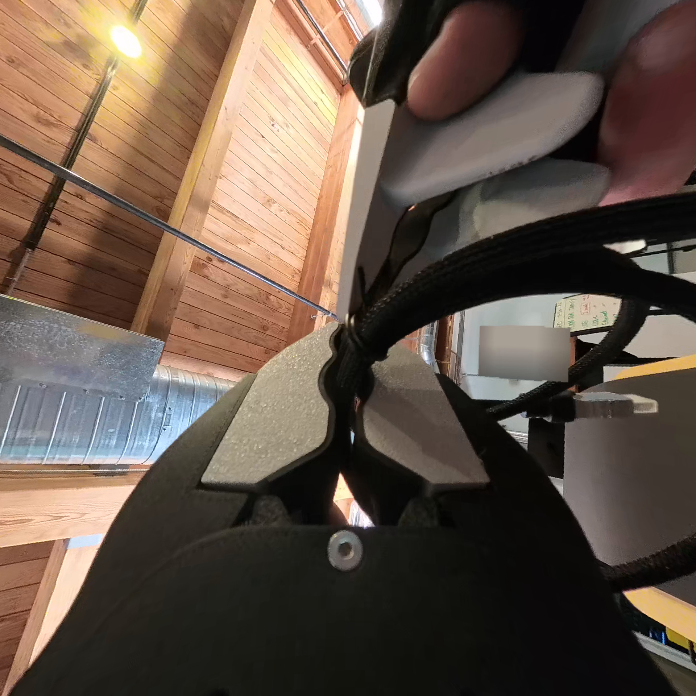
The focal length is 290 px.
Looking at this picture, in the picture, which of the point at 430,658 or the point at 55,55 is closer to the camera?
the point at 430,658

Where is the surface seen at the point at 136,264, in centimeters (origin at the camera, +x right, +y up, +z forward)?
(-148.0, 58.6, 204.7)

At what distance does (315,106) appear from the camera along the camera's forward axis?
3.316 metres

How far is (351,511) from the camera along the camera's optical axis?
3093 millimetres

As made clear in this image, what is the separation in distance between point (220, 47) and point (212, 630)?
12.223 ft

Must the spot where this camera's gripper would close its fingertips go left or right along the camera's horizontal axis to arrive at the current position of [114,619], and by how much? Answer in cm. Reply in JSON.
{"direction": "left", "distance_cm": 3.4}

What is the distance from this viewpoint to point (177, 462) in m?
0.067

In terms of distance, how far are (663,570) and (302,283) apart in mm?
3097

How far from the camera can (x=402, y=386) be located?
8.9 centimetres

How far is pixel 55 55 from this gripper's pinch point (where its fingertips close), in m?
2.933

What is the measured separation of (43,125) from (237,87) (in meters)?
1.245

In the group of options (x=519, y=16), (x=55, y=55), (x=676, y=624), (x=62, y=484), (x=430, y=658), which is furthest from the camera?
(x=55, y=55)

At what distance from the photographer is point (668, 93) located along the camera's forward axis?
66 millimetres

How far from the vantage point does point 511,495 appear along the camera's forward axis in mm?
61

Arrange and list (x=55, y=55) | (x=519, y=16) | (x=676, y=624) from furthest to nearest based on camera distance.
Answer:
1. (x=55, y=55)
2. (x=676, y=624)
3. (x=519, y=16)

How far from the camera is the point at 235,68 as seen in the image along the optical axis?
2176 millimetres

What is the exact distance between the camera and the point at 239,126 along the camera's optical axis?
2614 millimetres

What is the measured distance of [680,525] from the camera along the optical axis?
0.369 metres

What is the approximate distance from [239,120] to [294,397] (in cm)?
339.5

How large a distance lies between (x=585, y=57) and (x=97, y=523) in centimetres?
205.5

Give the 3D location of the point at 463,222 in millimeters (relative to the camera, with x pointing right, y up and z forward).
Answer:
(40, 43, 101)

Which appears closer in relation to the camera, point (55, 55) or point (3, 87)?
point (3, 87)

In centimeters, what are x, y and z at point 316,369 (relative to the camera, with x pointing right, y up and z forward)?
(-1.0, -0.7, 9.6)

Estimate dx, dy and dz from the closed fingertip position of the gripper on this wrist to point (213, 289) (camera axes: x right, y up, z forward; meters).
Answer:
(-1.117, 0.475, 2.278)

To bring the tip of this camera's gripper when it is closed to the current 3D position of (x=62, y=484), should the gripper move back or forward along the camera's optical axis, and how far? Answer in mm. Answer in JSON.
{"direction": "forward", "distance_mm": 1207}

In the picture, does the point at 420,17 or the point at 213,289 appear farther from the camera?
the point at 213,289

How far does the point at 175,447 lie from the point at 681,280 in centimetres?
12.3
